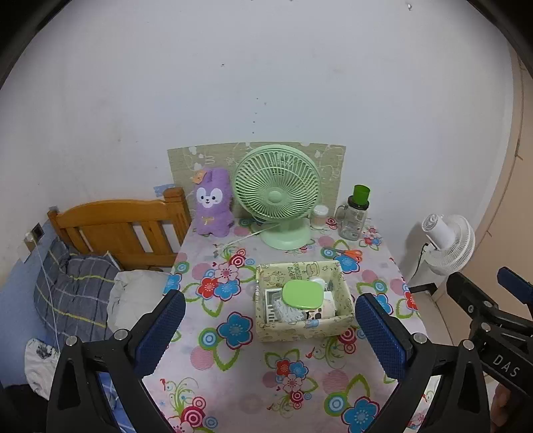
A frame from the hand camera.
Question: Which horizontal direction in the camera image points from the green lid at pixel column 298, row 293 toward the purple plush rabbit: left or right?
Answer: Left

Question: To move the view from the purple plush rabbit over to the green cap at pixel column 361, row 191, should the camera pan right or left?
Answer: Right

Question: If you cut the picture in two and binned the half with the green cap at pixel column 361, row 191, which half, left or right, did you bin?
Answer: Right

